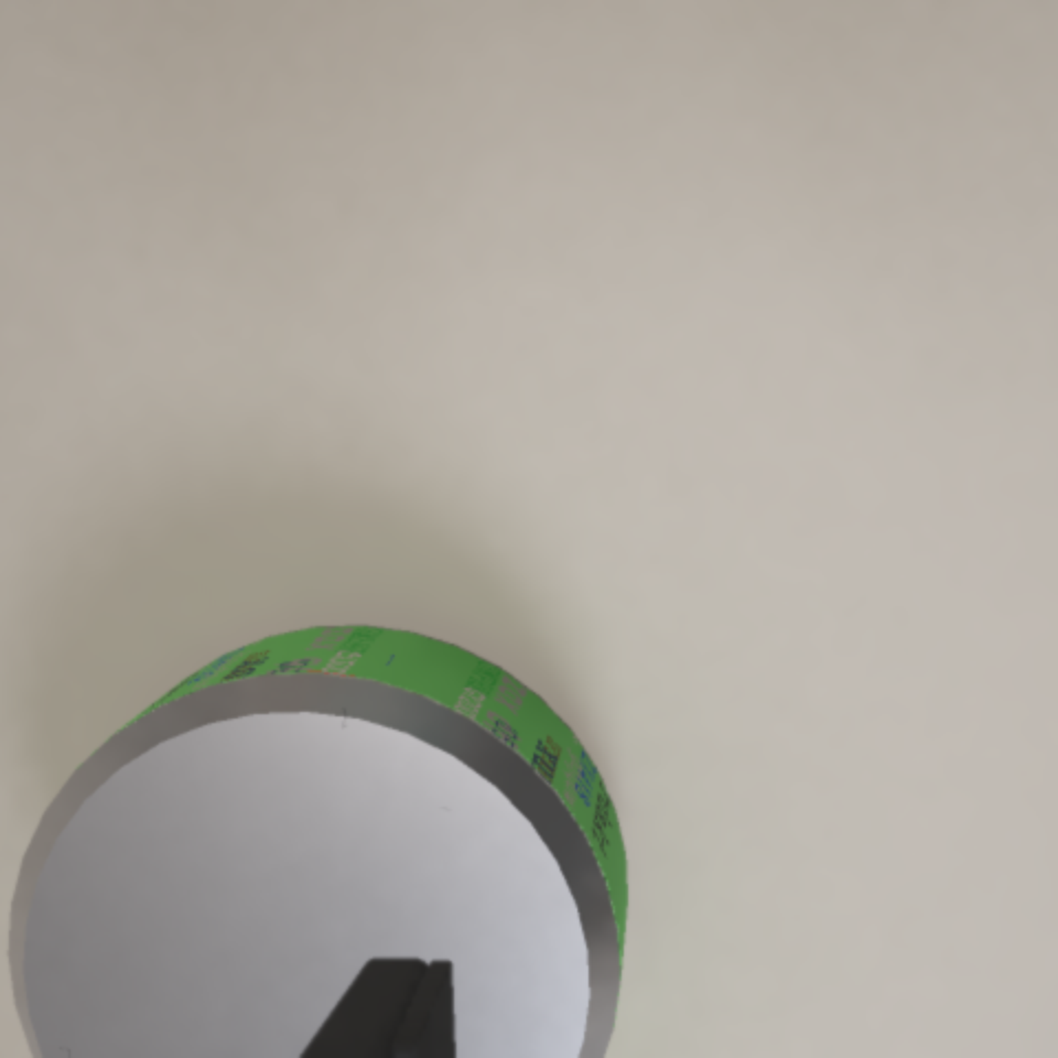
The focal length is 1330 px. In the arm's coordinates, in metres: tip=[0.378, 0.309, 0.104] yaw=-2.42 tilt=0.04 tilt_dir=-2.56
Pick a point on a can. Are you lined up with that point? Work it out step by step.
Can: at (322, 860)
Where the gripper would land: (777, 730)
Error right in the picture ~ -0.063 m
Error up in the picture ~ -0.005 m
Picture right, in the arm's axes = (cos(yaw), sin(yaw)) = (cos(-2.42), sin(-2.42)) = (-0.751, -0.661)
Picture up, in the arm's axes = (-sin(yaw), cos(yaw)) = (0.661, -0.751)
Move = error right * picture right + error up * picture up = -0.063 * (-0.751, -0.661) + (-0.005) * (0.661, -0.751) = (0.044, 0.045) m
Target = tip + move = (0.378, 0.309) + (0.044, 0.045) = (0.422, 0.354) m
Length of the move = sqrt(0.044**2 + 0.045**2) = 0.063 m
Lined up (within 0.02 m)? 0.063 >= 0.02, so no
